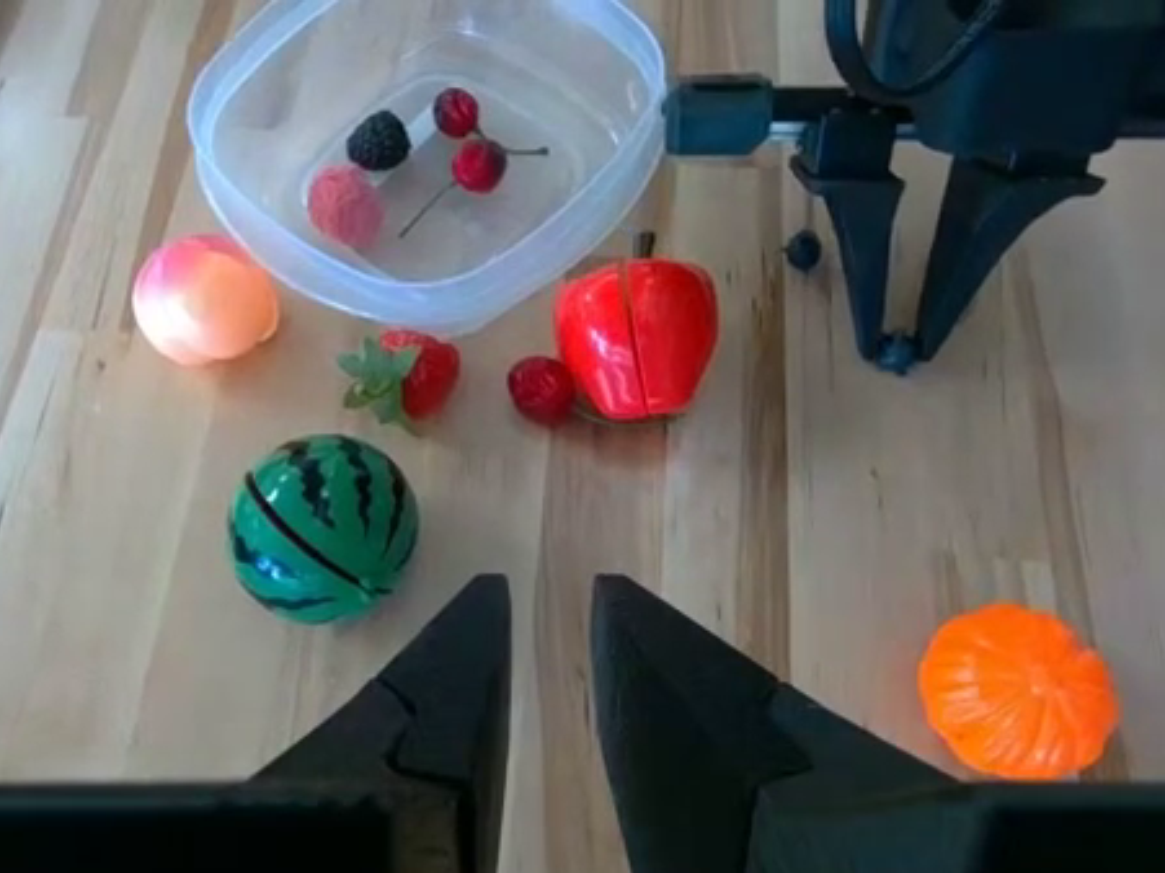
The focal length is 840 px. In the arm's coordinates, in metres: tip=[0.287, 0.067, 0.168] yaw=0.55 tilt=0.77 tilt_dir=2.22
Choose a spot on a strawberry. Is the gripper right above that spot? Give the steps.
Strawberry: pixel (406, 365)
Where the gripper would land: (576, 753)
Error right in the image ≈ -0.056 m
Error up in the image ≈ 0.131 m
Image right, in the arm's axes = (cos(yaw), sin(yaw)) = (cos(0.55), sin(0.55)) = (0.853, 0.523)
Image up, in the arm's axes = (-sin(yaw), cos(yaw)) = (-0.523, 0.853)
Move = error right × image right + error up × image up = -0.056 × (0.853, 0.523) + 0.131 × (-0.523, 0.853) = (-0.116, 0.082) m
New position = tip + move = (0.287, 0.067) + (-0.116, 0.082) = (0.171, 0.149) m
Length of the move = √((-0.116)² + 0.082²) = 0.142 m
Lined up (within 0.02 m)? 0.142 ≥ 0.02, so no
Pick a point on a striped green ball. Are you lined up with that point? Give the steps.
Striped green ball: pixel (324, 512)
Where the gripper would land: (576, 753)
Error right in the image ≈ -0.073 m
Error up in the image ≈ 0.063 m
Image right, in the arm's axes = (cos(yaw), sin(yaw)) = (cos(0.55), sin(0.55)) = (0.853, 0.523)
Image up, in the arm's axes = (-sin(yaw), cos(yaw)) = (-0.523, 0.853)
Move = error right × image right + error up × image up = -0.073 × (0.853, 0.523) + 0.063 × (-0.523, 0.853) = (-0.095, 0.016) m
New position = tip + move = (0.287, 0.067) + (-0.095, 0.016) = (0.192, 0.083) m
Length of the move = √((-0.095)² + 0.016²) = 0.096 m
Lined up (within 0.02 m)? 0.096 ≥ 0.02, so no
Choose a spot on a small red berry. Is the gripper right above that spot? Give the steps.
Small red berry: pixel (538, 383)
Where the gripper would land: (576, 753)
Error right in the image ≈ -0.009 m
Error up in the image ≈ 0.126 m
Image right, in the arm's axes = (cos(yaw), sin(yaw)) = (cos(0.55), sin(0.55)) = (0.853, 0.523)
Image up, in the arm's axes = (-sin(yaw), cos(yaw)) = (-0.523, 0.853)
Move = error right × image right + error up × image up = -0.009 × (0.853, 0.523) + 0.126 × (-0.523, 0.853) = (-0.074, 0.103) m
New position = tip + move = (0.287, 0.067) + (-0.074, 0.103) = (0.213, 0.170) m
Length of the move = √((-0.074)² + 0.103²) = 0.127 m
Lined up (within 0.02 m)? 0.127 ≥ 0.02, so no
